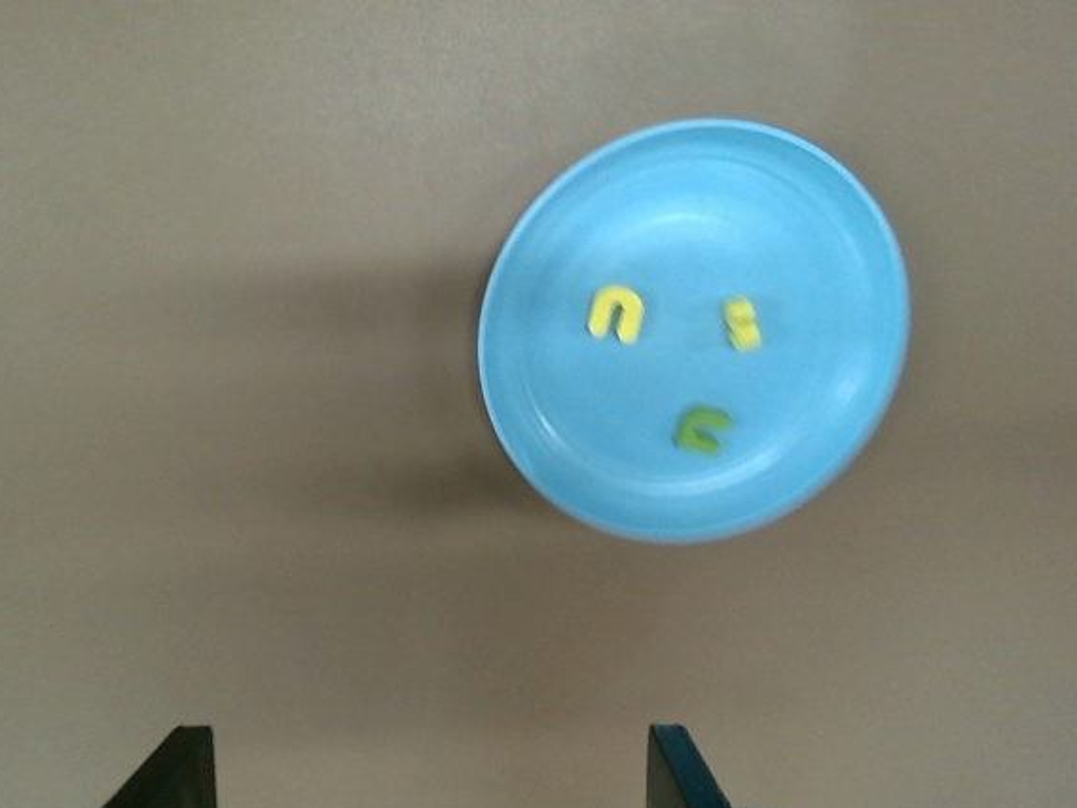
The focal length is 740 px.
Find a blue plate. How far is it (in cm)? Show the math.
Position in the image: (694, 327)
Edge pixels: (537, 487), (850, 174)
Apparent size = √((850 − 537)² + (487 − 174)²) = 443 px
Actual size ≈ 19.7 cm
Distance = focal length × actual size ÷ apparent size = 740 × 19.7 ÷ 443 = 32.9 cm
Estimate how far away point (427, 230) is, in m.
0.341
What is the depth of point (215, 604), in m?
0.413
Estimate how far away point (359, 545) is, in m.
0.400
